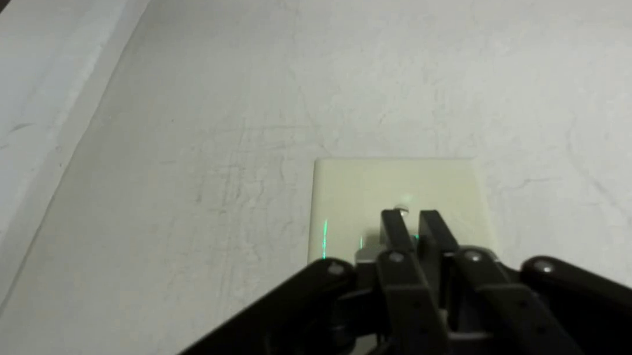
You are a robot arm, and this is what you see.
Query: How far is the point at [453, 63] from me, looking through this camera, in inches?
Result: 9.7
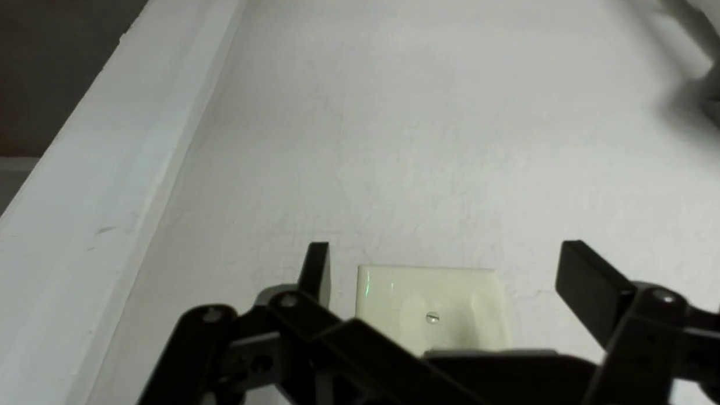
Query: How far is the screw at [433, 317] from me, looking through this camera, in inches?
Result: 8.8
